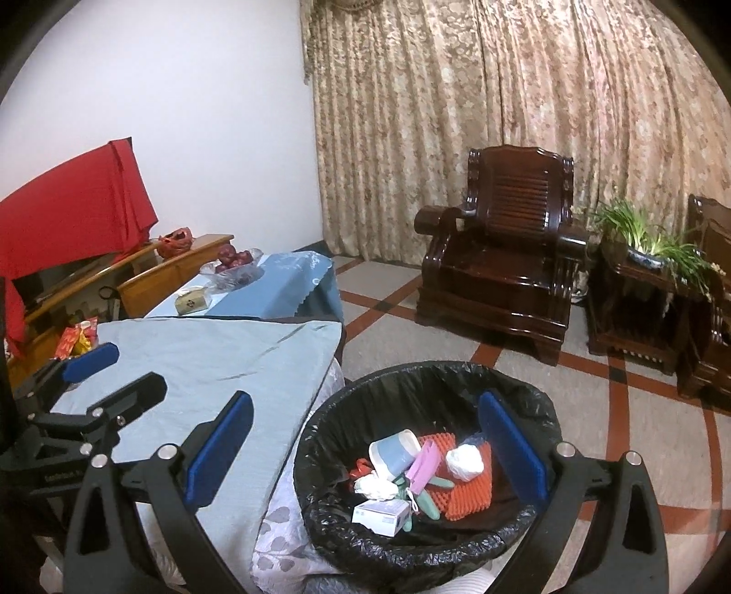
Operator: What depth would a depth sensor at the camera report for the orange ridged mat at [471, 489], in cm? Digits only.
Robot: 31.7
Operator: Measure how far the bin at [320, 439] and the fruit dish at [233, 267] are from each other. Give it in cm. Digits only.
Robot: 74.0
Operator: In terms of distance from the camera, does the spot at pixel [309, 454] exceed the small white box at [380, 515]? Reply YES or NO.
Robot: YES.
Operator: 400 cm — is the spot at pixel [348, 278] closer than that to the camera? Reply YES or NO.
Robot: YES.
Operator: What depth does the camera see the pink mask at [425, 465] at, in cm? Digits only.
Robot: 36.2
